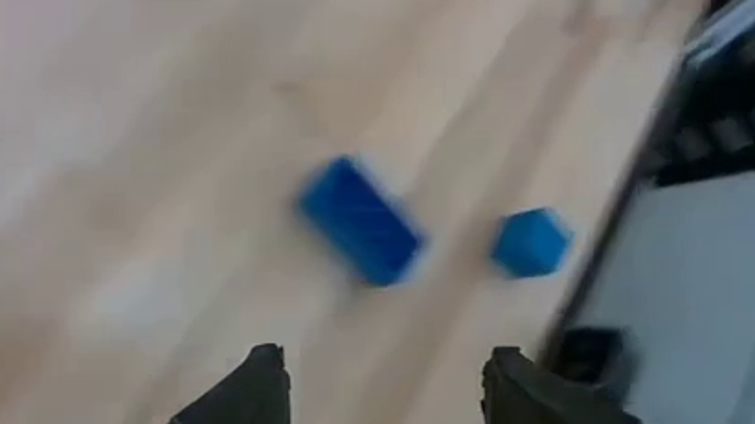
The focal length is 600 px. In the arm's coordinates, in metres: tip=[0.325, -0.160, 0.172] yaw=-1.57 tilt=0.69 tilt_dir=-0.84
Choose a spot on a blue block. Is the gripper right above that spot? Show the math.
Blue block: pixel (362, 224)
Where the gripper would land: (146, 345)
Gap right in the image ≈ 0.101 m
Gap up in the image ≈ 0.059 m
Image right, in the arm's axes = (cos(yaw), sin(yaw)) = (cos(-1.57), sin(-1.57)) = (0.001, -1.000)
Image up, in the arm's axes = (-sin(yaw), cos(yaw)) = (1.000, 0.001)
Move = gap right · image right + gap up · image up = 0.101 · (0.001, -1.000) + 0.059 · (1.000, 0.001) = (0.059, -0.101) m
New position = tip + move = (0.325, -0.160) + (0.059, -0.101) = (0.384, -0.261) m
Distance to move = √(0.059² + (-0.101)²) = 0.117 m
Lined up (within 0.02 m)? 0.117 ≥ 0.02, so no
